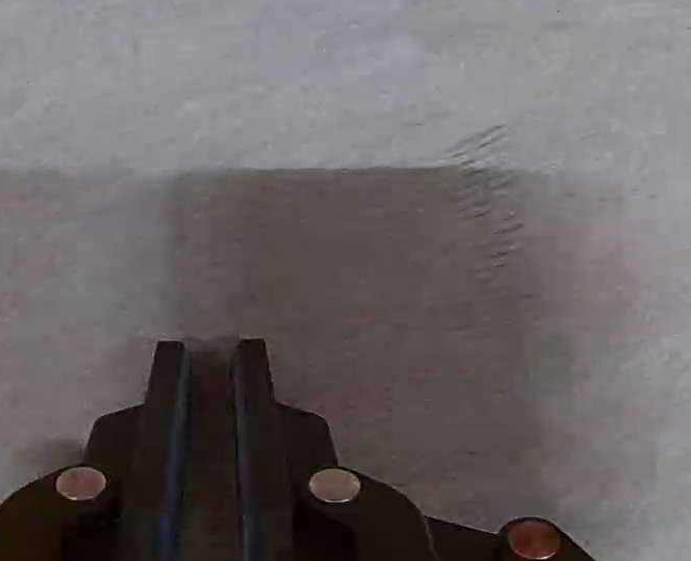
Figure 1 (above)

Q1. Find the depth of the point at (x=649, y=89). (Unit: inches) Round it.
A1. 7

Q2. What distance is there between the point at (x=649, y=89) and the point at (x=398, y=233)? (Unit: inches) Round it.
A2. 4

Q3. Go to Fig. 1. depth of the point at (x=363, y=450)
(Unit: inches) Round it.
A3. 5

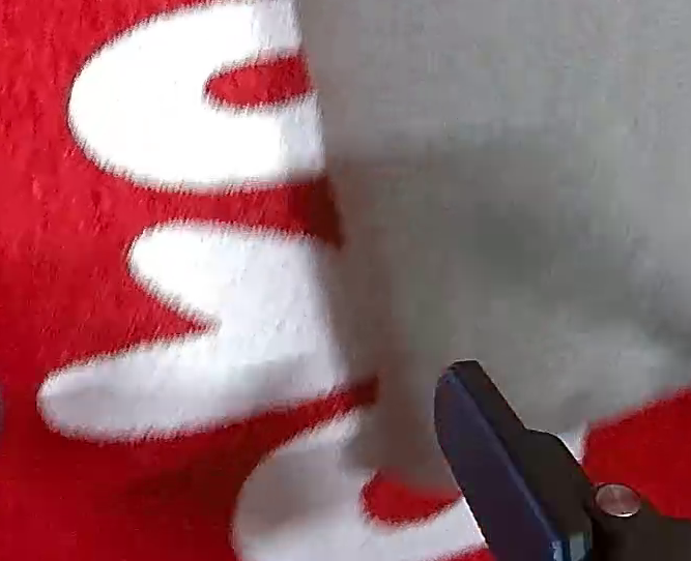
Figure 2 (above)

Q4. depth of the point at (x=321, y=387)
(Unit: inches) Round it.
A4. 8

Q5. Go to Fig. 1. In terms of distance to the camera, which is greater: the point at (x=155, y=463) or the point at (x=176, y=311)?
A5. point at (x=176, y=311)

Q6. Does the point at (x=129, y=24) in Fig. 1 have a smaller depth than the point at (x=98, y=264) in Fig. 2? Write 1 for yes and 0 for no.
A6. 1

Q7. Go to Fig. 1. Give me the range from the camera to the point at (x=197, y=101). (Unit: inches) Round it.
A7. 6

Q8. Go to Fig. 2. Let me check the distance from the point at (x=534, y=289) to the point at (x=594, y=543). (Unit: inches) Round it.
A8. 4

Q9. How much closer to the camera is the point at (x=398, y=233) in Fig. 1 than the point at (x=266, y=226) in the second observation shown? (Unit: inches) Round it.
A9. 2

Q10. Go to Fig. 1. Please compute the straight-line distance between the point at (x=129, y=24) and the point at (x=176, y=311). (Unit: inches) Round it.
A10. 3

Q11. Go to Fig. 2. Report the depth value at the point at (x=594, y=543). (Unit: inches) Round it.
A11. 3

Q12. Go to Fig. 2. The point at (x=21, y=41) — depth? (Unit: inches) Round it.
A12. 7

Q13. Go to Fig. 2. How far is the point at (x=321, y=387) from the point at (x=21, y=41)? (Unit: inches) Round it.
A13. 6

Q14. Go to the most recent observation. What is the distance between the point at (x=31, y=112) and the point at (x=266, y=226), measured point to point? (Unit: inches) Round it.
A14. 3

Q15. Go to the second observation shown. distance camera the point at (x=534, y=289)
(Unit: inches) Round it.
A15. 7

